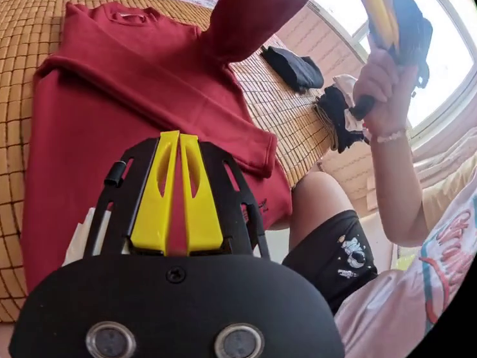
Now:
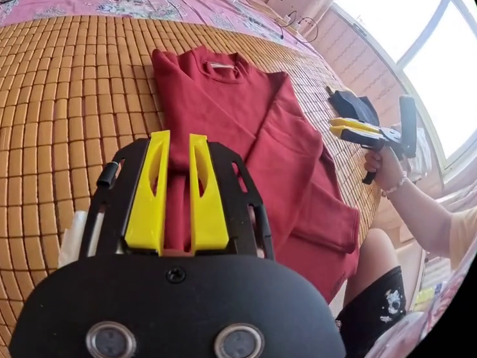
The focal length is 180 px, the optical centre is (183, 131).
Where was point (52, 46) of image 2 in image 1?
[0, 12]
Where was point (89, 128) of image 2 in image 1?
[9, 54]
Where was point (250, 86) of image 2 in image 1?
[156, 29]
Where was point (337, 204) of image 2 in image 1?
[245, 126]
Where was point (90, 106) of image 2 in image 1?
[15, 42]
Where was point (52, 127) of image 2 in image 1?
out of view
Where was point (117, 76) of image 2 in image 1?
[39, 24]
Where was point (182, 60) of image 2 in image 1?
[94, 11]
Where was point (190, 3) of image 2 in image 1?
out of view
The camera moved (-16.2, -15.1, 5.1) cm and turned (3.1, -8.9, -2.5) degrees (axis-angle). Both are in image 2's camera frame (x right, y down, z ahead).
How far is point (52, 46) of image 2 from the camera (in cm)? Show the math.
Same point in image 1: (0, 12)
Lens distortion: too large to triangulate
Depth by eye ≈ 31.1 cm
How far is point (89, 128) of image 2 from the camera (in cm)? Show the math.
Same point in image 1: (9, 54)
Lens distortion: too large to triangulate
Depth by eye ≈ 24.9 cm
